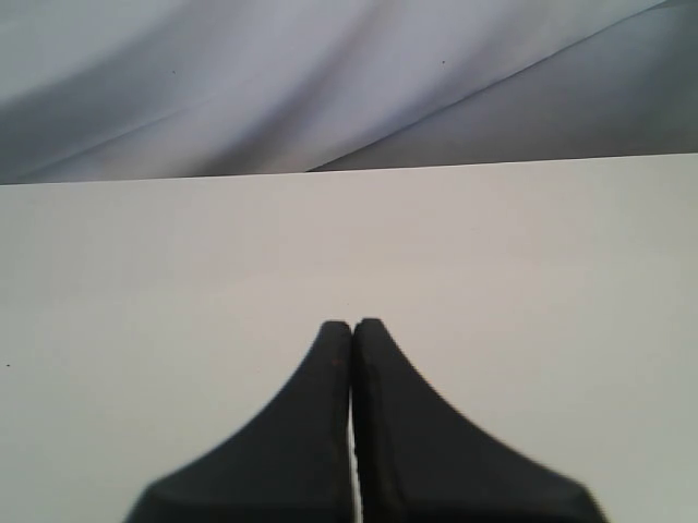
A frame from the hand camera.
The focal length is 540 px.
Next: the spot at pixel <574, 52> or the spot at pixel <314, 427>, which is closer to the camera? spot at pixel <314, 427>
Judge whether the spot at pixel <398, 131> lies more than 1700 millimetres away from the camera. Write 1 for yes and 0 for no. 0
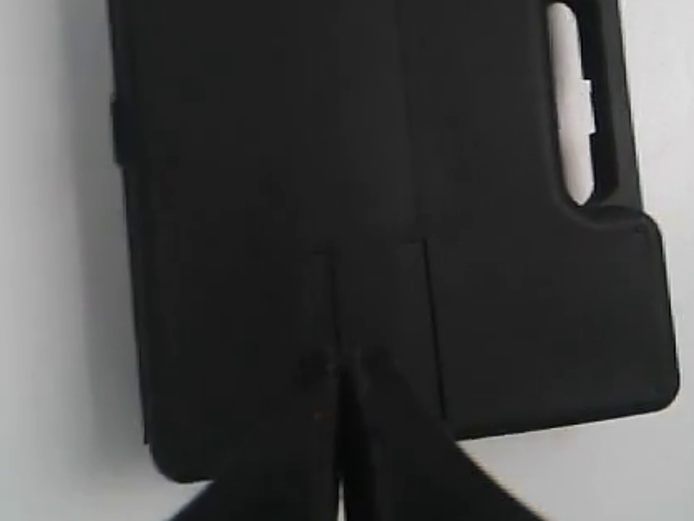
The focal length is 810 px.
Next: the spot at pixel <369, 518> or the spot at pixel <643, 27>, which is closer to the camera? spot at pixel <369, 518>
Judge whether the spot at pixel <419, 10> lies more than 410 millimetres away from the camera. Write 1 for yes and 0 for no. 0
